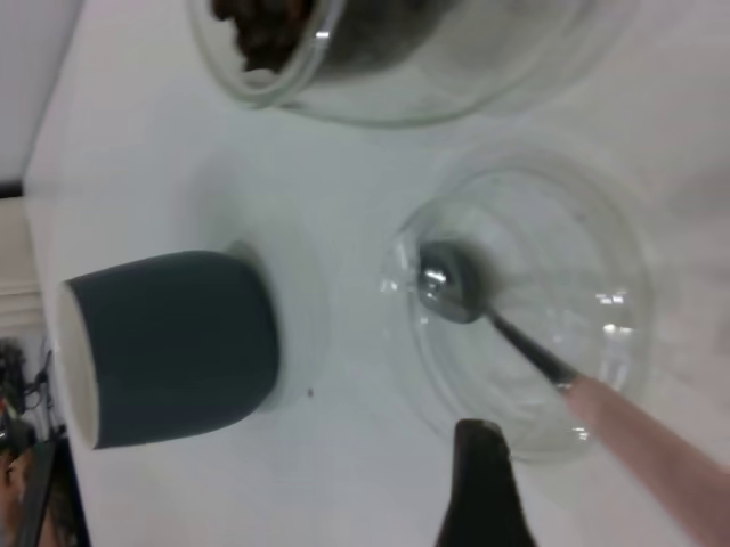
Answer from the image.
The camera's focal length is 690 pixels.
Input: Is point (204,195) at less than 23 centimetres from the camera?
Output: nope
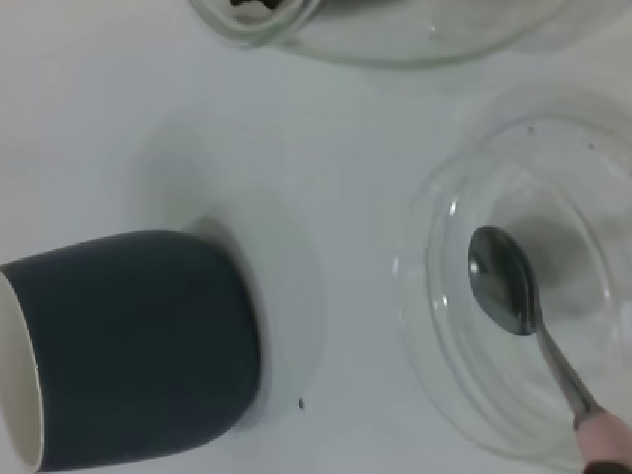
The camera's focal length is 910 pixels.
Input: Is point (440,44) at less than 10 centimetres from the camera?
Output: nope
